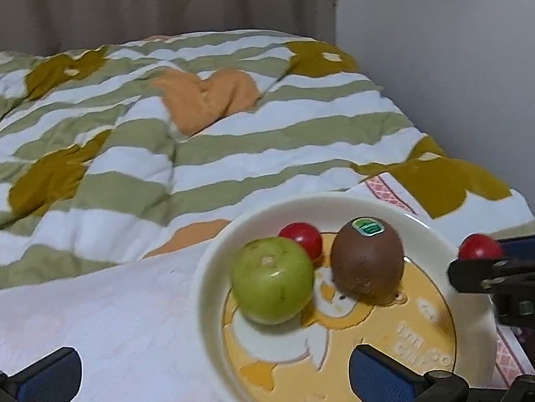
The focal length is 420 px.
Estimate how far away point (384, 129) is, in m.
0.719
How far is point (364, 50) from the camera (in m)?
1.057
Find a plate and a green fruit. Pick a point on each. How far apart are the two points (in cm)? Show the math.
Plate: pixel (281, 379), depth ~ 24.4 cm
Green fruit: pixel (272, 273), depth ~ 24.0 cm
Offset across the image ~ 6.5 cm
Depth offset = 24.4 - 24.0 = 0.4 cm
Distance = sqrt(offset across the image**2 + depth offset**2) = sqrt(6.5**2 + 0.4**2) = 6.5 cm
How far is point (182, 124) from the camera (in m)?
0.736
